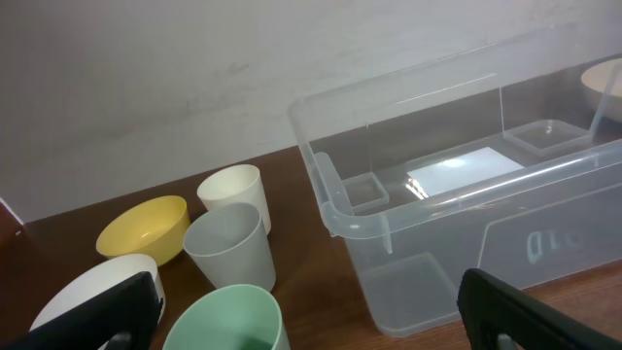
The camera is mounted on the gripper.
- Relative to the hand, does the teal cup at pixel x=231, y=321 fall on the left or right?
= left
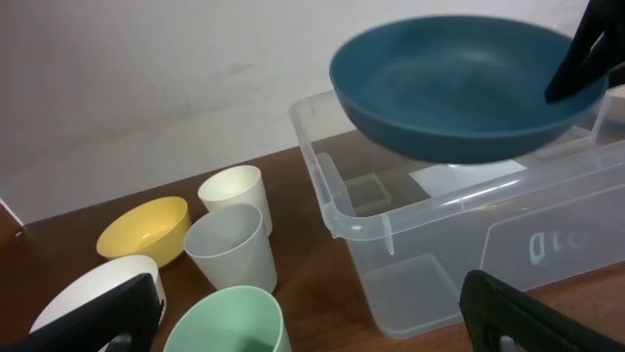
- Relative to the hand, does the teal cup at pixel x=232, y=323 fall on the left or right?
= left
